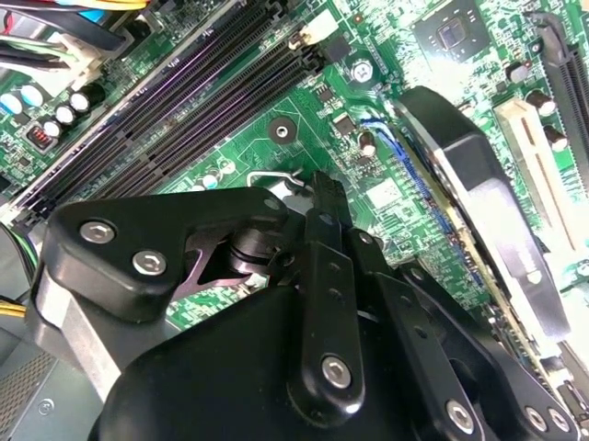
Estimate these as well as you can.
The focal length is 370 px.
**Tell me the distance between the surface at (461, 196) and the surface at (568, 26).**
3.8 inches or so.

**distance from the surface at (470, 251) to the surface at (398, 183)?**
~3.0 inches

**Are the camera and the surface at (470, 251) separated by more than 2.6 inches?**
yes

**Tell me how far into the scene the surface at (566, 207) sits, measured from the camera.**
6.1 inches.

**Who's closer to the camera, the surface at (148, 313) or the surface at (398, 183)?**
It looks like the surface at (148, 313) is nearer.

